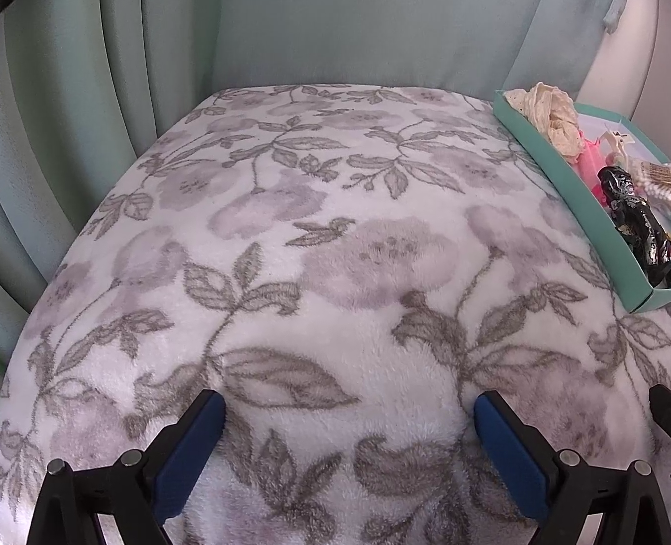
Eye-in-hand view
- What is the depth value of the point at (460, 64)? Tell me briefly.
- Approximately 311 millimetres.
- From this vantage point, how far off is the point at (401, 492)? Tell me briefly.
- It's roughly 81 millimetres from the lens.
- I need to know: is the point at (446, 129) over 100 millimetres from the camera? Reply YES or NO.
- YES
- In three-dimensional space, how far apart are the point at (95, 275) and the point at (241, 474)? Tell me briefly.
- Roughly 154 millimetres in a straight line.
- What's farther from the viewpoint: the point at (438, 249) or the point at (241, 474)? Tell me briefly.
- That's the point at (438, 249).
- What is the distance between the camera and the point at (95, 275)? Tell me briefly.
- About 152 millimetres from the camera.
